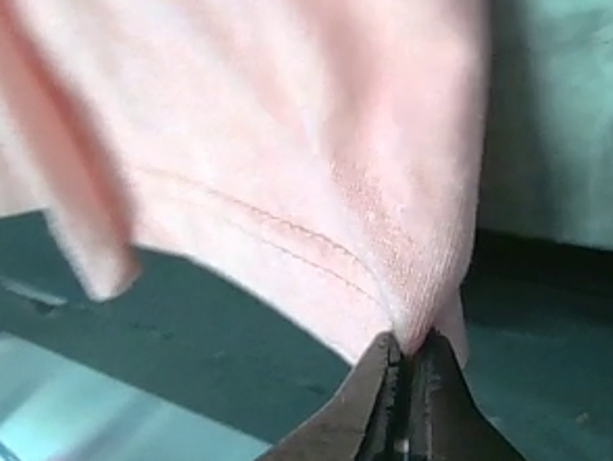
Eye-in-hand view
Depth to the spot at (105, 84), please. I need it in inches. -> 7.3
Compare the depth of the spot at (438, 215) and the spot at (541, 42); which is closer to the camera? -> spot at (541, 42)
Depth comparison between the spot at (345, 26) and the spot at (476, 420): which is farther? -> spot at (345, 26)
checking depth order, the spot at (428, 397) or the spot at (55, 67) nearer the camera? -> spot at (428, 397)
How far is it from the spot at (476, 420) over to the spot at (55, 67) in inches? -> 5.4
